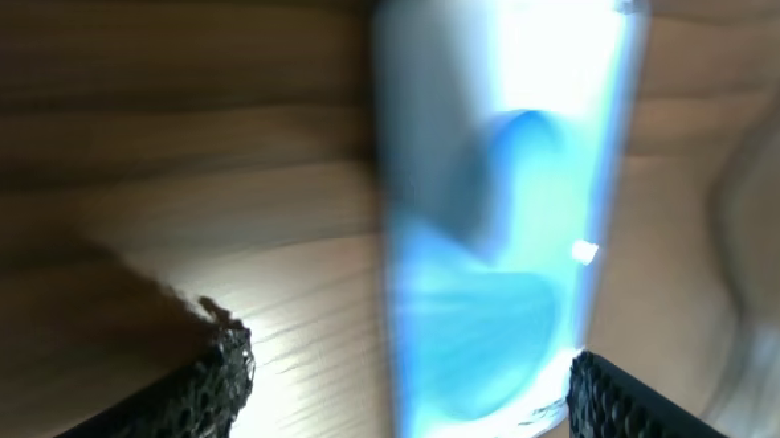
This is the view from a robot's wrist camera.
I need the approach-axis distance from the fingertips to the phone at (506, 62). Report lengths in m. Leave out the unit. 0.040
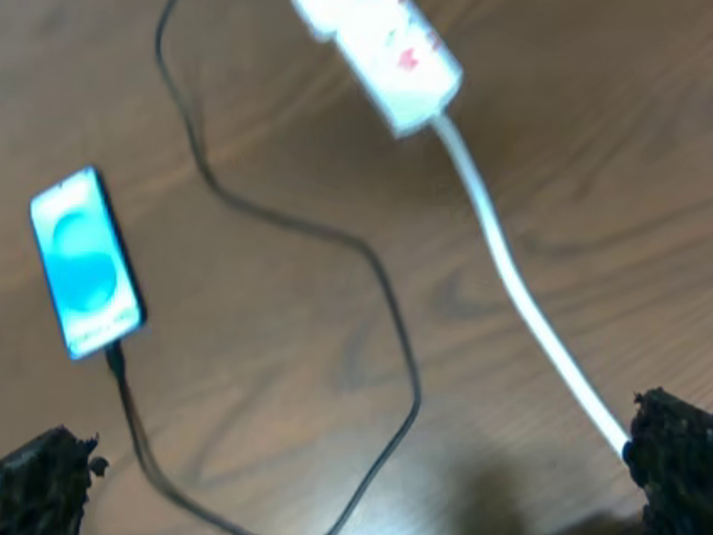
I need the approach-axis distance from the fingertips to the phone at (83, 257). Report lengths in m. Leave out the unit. 0.358
